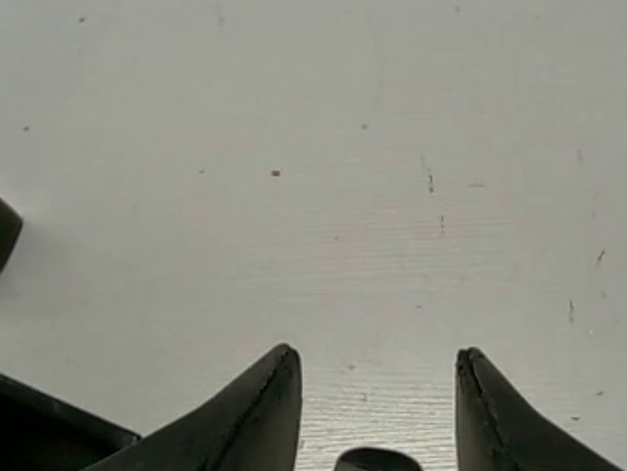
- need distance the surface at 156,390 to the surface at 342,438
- The vector from the surface at 156,390 to the surface at 342,438 has a length of 125mm.
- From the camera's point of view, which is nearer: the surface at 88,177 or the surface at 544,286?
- Of the surface at 88,177 and the surface at 544,286, nearest the camera position is the surface at 544,286.
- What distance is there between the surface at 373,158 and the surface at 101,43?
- The surface at 373,158 and the surface at 101,43 sit about 259mm from each other.
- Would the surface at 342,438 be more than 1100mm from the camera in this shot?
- no
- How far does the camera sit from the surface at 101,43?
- The estimated depth of the surface at 101,43 from the camera is 630mm.
